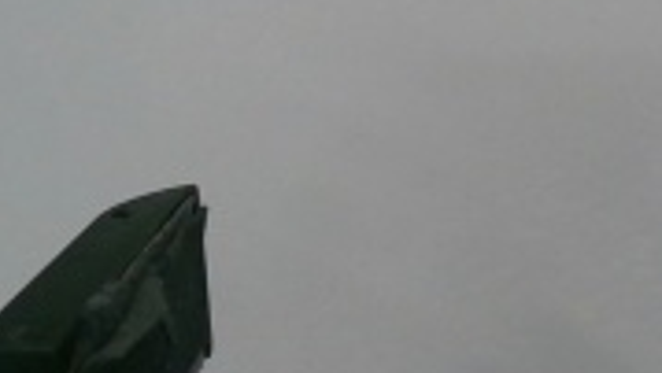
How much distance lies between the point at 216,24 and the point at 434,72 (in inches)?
2.45

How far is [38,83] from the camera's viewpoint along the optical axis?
219 millimetres

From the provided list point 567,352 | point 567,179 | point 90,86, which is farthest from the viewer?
point 90,86

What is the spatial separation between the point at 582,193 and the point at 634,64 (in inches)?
1.55

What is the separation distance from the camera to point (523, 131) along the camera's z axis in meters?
0.182

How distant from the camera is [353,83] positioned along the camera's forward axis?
20.0cm

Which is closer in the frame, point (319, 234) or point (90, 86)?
point (319, 234)

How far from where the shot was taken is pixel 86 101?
212mm

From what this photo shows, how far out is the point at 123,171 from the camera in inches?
7.78

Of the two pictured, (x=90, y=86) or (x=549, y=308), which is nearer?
(x=549, y=308)

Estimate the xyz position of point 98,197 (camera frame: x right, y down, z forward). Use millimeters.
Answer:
(-54, 3, 195)

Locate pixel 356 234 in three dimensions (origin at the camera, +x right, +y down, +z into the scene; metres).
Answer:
(0.006, 0.010, 0.176)

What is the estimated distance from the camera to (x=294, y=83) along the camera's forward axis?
20.3cm

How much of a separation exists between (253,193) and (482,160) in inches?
2.08

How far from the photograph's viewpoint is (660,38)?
0.622 feet

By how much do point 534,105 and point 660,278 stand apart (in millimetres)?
51

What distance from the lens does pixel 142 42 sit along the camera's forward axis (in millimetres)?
221

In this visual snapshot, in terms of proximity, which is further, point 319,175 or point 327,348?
point 319,175

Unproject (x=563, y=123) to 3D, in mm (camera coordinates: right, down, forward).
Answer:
(54, -15, 181)

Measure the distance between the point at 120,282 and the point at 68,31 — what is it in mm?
168

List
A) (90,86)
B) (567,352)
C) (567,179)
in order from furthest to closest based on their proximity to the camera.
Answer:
1. (90,86)
2. (567,179)
3. (567,352)

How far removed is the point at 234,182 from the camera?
190 millimetres
